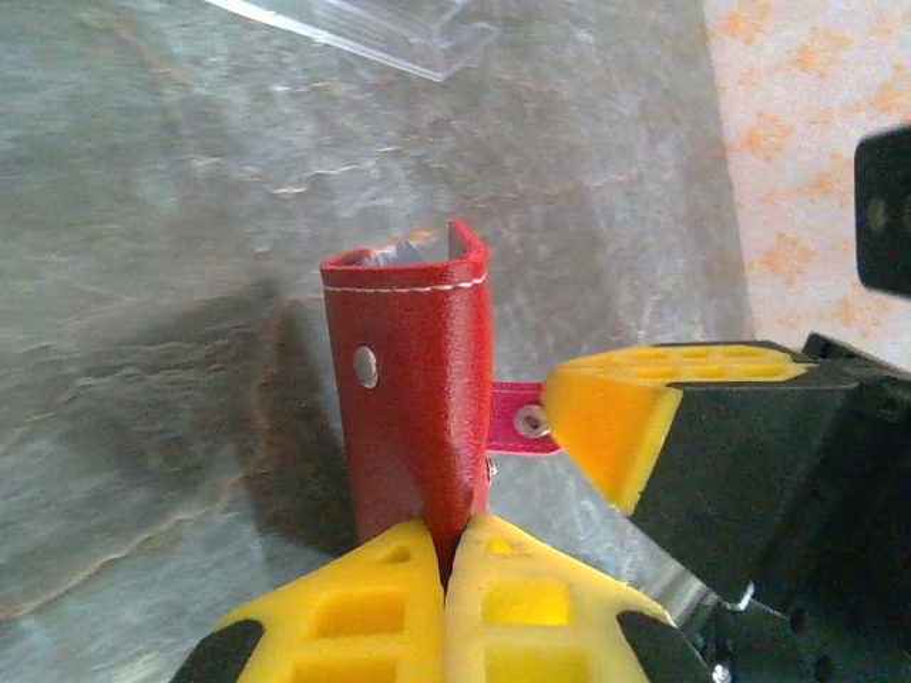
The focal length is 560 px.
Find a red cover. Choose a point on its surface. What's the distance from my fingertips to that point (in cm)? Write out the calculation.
Where the fingertips would meet: pixel (455, 550), depth: about 9.4 cm
Red cover: pixel (406, 399), depth: about 8.2 cm
Ahead = object depth - fingertip depth = 8.2 - 9.4 = -1.2 cm
Right of the fingertips: about -0.7 cm
Down from the fingertips: about -2.6 cm
Distance = sqrt(ahead^2 + right^2 + down^2) = sqrt((-1.2)^2 + (-0.7)^2 + (-2.6)^2) = 2.9 cm
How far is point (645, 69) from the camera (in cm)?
43.5
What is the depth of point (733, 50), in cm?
65.7
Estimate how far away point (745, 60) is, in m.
0.649
